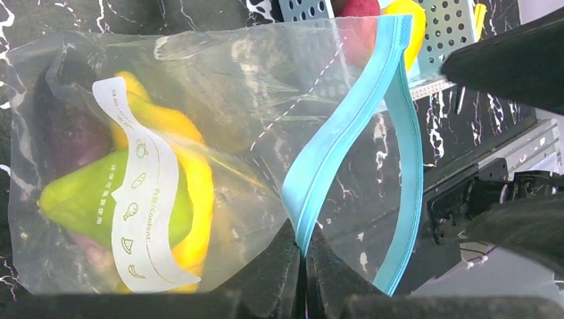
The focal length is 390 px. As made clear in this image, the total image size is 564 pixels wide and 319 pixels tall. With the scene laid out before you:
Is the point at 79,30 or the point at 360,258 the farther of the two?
the point at 360,258

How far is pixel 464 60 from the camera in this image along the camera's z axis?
164 mm

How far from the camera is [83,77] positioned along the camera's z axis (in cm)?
30.1

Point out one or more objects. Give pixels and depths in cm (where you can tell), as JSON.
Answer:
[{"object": "blue zipper", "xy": [348, 133]}, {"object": "purple eggplant", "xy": [66, 133], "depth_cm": 29.6}]

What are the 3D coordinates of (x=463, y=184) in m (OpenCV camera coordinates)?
(0.269, 0.036, 0.552)

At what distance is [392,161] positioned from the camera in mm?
487

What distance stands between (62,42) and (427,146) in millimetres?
434

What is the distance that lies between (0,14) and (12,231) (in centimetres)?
15.4

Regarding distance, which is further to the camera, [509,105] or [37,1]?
[509,105]

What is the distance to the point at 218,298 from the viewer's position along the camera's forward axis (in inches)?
1.32

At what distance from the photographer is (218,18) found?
1.211 ft

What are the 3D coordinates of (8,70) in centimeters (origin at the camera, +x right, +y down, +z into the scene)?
(-19.4, -6.3, 29.0)

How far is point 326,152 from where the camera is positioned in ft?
0.386

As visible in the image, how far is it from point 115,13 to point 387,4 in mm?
286

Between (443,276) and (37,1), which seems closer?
(37,1)

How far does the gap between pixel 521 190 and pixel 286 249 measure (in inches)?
18.25

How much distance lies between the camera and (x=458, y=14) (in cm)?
43.9

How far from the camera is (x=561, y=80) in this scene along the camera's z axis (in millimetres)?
164
